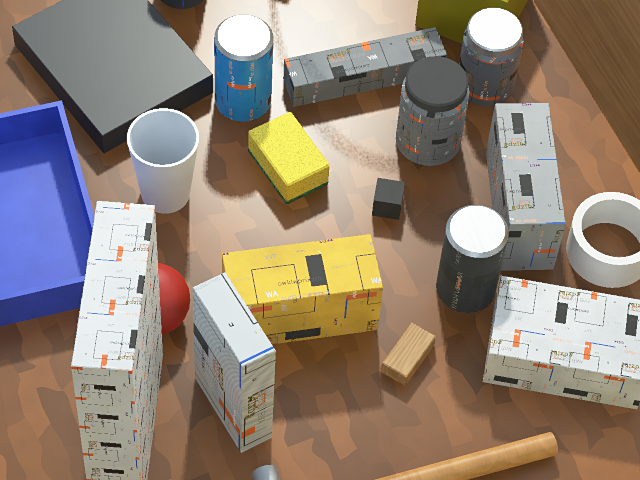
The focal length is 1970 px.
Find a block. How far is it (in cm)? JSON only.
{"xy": [408, 354], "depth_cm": 209.0}
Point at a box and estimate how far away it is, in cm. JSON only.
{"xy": [233, 362], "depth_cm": 191.1}
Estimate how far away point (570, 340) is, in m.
2.058
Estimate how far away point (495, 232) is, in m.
2.058
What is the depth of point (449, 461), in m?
2.022
